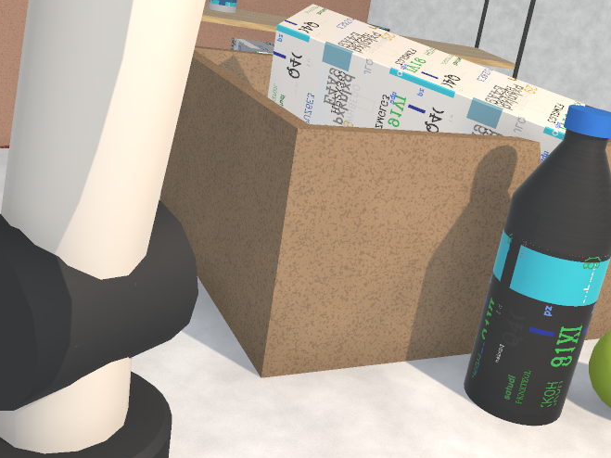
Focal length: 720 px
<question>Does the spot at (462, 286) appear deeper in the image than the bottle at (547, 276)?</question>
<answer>yes</answer>
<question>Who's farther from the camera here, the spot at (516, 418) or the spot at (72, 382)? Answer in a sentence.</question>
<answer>Between the spot at (516, 418) and the spot at (72, 382), the object deeper in the scene is the spot at (516, 418).</answer>
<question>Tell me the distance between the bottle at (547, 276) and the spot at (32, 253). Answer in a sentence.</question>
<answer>The distance from the bottle at (547, 276) to the spot at (32, 253) is 11.6 inches.</answer>
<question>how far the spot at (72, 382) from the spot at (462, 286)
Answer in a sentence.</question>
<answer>The vector from the spot at (72, 382) to the spot at (462, 286) has a length of 11.6 inches.</answer>
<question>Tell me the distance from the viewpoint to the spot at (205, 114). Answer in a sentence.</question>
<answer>The spot at (205, 114) lies at roughly 23.0 inches from the camera.</answer>
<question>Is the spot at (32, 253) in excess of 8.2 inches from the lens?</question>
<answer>yes</answer>
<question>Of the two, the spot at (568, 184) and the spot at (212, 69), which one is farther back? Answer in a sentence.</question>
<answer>Comparing how far the spot at (568, 184) and the spot at (212, 69) are from the camera, the farther is the spot at (212, 69).</answer>
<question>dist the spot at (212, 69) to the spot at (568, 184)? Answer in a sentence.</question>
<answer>Taking depth into account, the spot at (212, 69) and the spot at (568, 184) are 11.5 inches apart.</answer>
